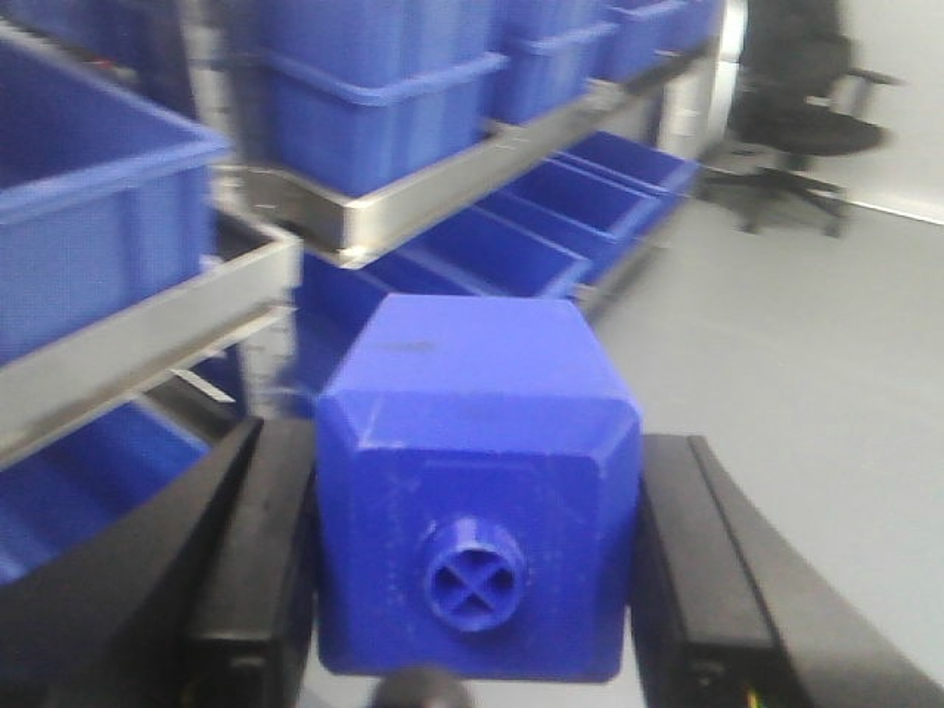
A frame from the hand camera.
Q1. Hey, how wide's the blue block seen at x=480, y=419?
A1. 4.2 centimetres

Q2. Between the blue bin seen at x=83, y=148 and the blue block seen at x=480, y=419, what's closest to the camera?
A2. the blue block

